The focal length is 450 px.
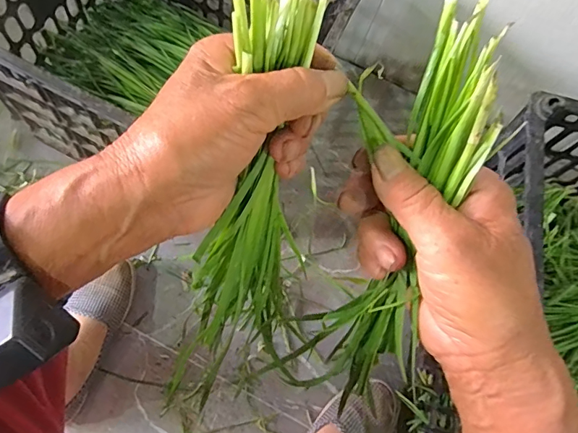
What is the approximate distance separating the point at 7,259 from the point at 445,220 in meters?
0.194

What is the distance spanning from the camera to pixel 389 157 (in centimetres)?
22.5

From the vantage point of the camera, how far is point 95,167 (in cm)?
18.6

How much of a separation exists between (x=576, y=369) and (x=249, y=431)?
0.422 m

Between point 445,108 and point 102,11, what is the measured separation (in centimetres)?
74.1

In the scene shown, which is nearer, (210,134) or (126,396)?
(210,134)

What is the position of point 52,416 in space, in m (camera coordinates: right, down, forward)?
(-0.183, 0.154, 0.335)

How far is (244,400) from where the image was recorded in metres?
0.638

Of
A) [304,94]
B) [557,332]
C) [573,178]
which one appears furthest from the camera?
[573,178]

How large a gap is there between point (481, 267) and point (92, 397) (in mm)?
578

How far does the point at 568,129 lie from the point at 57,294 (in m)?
0.591

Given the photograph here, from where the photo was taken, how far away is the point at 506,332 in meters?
0.202

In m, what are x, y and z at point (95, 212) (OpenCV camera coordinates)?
(-0.084, -0.002, 0.189)

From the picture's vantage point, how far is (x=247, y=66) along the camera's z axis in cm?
20.1

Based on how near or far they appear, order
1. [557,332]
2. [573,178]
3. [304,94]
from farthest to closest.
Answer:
[573,178]
[557,332]
[304,94]

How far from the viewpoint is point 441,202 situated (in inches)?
8.42

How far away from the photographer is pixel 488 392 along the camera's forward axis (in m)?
0.220

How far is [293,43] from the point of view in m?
0.212

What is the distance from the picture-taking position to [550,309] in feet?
1.967

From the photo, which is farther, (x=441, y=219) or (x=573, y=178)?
(x=573, y=178)

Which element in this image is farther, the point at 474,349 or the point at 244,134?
the point at 474,349

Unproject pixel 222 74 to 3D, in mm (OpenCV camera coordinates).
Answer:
(-30, -62, 195)

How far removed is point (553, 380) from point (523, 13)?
1.924 ft
